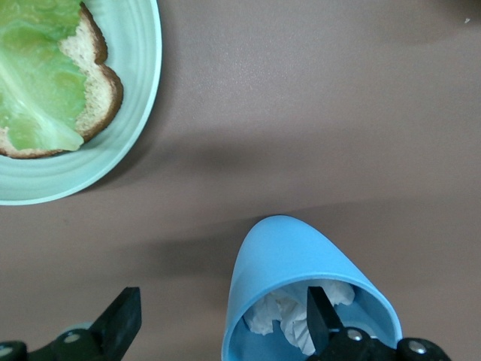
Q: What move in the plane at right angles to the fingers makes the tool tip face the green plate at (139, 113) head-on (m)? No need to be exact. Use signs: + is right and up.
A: (-0.05, 0.10)
